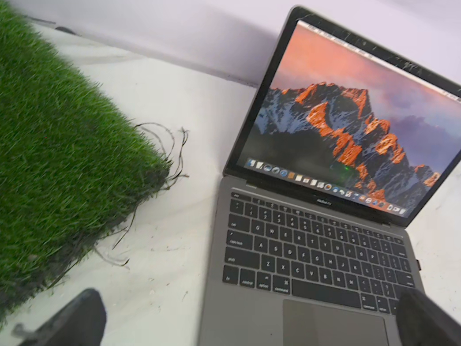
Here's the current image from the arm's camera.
Input: Based on the image, should the gripper go left or right to approach the keyboard at pixel (x=295, y=253)?
Output: Right
Input: Compared to the laptop, is the keyboard at pixel (x=295, y=253) down or up on screen?
Output: Down
Input: Should the laptop go left or right if it is to be horizontally centred in this photo?
Output: Left
